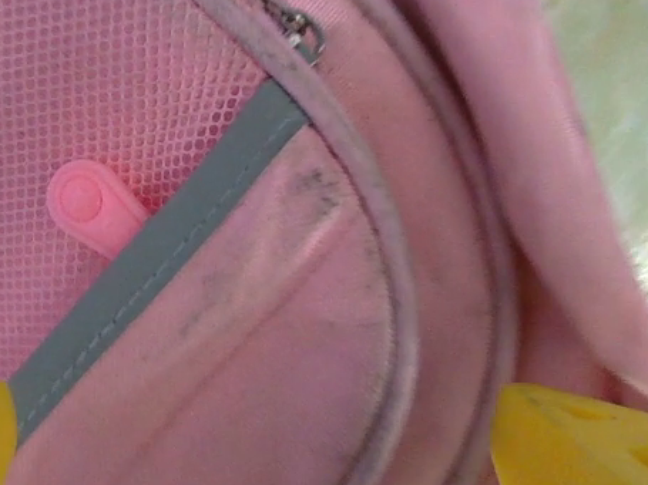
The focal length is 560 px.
Tell me the along-axis distance from the gripper's tips to the student bag seen at [259, 329]. In inches, please. Around 0.3 in.
